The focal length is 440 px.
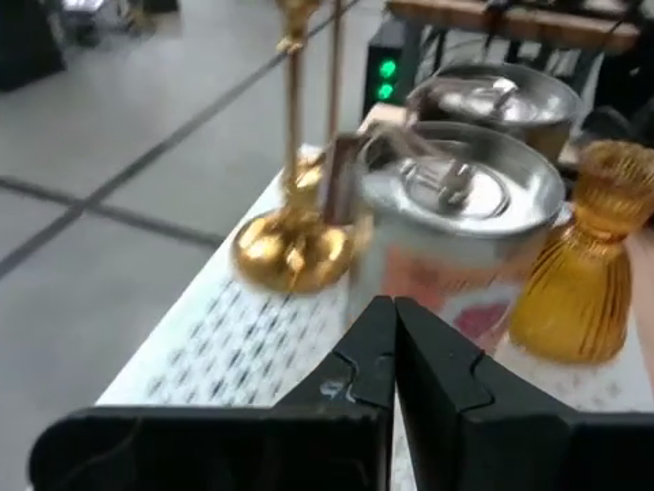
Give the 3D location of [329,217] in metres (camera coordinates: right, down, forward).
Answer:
(0.001, -0.013, 0.207)

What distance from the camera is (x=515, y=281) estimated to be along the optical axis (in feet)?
0.510

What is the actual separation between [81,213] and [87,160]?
41.1cm

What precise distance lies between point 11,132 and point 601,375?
2.747m

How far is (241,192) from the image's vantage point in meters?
1.977

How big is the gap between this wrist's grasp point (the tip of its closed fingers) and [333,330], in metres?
0.112

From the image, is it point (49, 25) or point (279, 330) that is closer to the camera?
point (279, 330)

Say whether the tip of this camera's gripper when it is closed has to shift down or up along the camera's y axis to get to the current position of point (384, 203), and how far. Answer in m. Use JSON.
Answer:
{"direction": "up", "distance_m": 0.034}

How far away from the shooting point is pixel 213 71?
295.6 centimetres

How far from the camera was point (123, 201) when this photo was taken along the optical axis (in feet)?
6.268

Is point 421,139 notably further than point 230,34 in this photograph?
No

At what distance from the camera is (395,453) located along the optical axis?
6.80 inches

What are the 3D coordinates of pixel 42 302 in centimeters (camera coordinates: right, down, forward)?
(-93.2, 18.6, 149.8)

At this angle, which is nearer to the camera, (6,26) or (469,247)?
(469,247)

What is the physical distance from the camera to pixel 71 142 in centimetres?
223.4

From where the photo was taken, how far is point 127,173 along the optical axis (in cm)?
205.9

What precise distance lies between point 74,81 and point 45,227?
1403 millimetres

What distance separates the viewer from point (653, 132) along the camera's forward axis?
0.502 metres

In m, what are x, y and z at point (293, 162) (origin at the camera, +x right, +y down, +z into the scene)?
(-0.016, -0.040, 0.217)

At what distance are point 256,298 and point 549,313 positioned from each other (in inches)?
5.71

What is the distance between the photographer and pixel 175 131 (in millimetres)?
2356

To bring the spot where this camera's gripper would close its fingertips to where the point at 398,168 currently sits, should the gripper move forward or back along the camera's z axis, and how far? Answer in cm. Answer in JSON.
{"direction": "forward", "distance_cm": 6.2}

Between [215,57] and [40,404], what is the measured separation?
2.560 m

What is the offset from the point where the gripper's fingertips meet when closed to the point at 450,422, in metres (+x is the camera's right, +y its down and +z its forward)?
(0.000, 0.005, -0.047)

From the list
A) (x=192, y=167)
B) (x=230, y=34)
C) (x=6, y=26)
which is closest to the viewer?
(x=192, y=167)

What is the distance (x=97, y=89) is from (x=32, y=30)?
41.9 cm

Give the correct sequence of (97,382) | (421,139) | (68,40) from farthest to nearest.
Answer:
1. (68,40)
2. (97,382)
3. (421,139)
